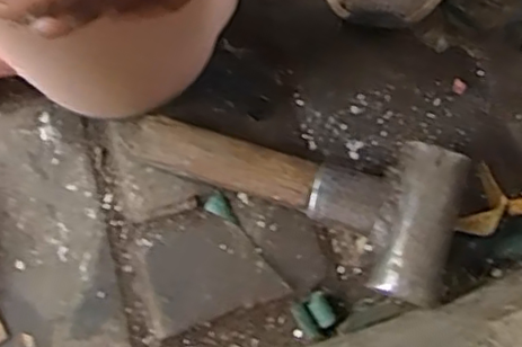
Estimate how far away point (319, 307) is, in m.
0.409
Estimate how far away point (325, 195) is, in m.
0.401
